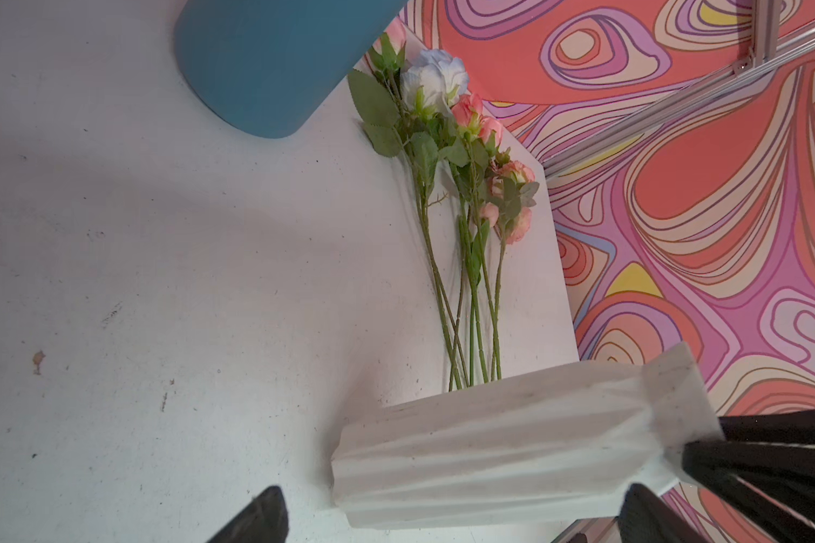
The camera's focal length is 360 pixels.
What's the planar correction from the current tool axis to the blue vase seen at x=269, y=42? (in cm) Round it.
left by 12 centimeters / up by 12 centimeters

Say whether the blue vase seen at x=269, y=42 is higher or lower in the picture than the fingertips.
higher

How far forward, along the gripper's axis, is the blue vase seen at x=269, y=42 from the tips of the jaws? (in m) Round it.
0.21 meters

